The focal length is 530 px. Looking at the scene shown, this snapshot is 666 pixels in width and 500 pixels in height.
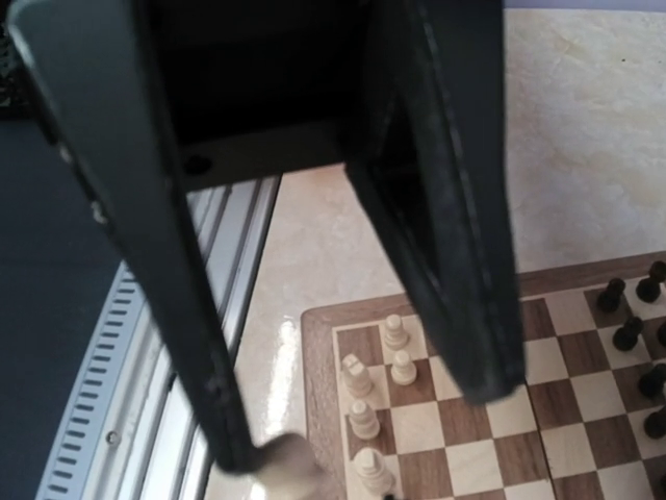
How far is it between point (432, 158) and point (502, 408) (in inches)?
10.77

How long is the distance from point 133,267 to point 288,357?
330 millimetres

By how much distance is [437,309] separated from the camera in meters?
0.10

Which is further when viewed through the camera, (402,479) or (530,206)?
(530,206)

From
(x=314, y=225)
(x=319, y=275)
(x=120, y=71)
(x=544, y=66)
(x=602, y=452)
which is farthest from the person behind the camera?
(x=544, y=66)

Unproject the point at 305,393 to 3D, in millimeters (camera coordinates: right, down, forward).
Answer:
(-15, 95, 348)

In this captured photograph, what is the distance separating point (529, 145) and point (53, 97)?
478mm

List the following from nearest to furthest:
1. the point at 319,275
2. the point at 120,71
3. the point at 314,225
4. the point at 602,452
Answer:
the point at 120,71
the point at 602,452
the point at 319,275
the point at 314,225

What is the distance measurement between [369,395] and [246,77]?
0.877 feet

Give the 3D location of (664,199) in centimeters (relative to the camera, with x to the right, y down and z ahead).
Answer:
(29.6, -4.5, 42.0)

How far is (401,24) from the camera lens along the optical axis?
8.7cm

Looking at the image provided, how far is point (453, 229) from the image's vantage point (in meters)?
0.08

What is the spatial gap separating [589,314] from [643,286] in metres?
0.04

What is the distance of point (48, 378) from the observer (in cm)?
40.7

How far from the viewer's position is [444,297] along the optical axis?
93 millimetres

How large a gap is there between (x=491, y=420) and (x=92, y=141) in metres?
0.30

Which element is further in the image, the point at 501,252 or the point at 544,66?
the point at 544,66

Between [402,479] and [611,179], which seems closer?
[402,479]

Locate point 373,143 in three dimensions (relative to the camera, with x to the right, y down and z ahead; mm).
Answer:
(10, -24, 118)

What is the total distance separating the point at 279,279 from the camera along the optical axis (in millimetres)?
436

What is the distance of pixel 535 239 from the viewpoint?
1.372ft

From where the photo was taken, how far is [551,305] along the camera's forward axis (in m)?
0.35

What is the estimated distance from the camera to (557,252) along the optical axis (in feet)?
1.34
